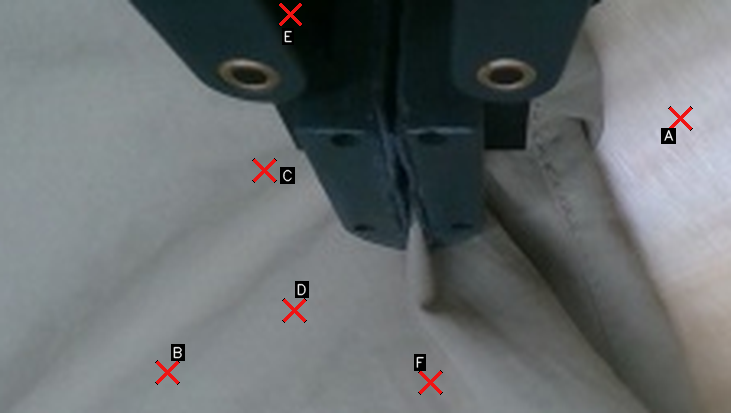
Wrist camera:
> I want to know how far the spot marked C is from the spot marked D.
~2.6 cm
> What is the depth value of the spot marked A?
~10.3 cm
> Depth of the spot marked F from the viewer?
~12.1 cm
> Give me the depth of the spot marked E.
~7.0 cm
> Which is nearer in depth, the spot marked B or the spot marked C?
The spot marked C
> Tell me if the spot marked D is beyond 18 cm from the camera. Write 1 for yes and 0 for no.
0
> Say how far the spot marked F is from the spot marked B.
~5.3 cm
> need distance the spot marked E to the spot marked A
~6.5 cm
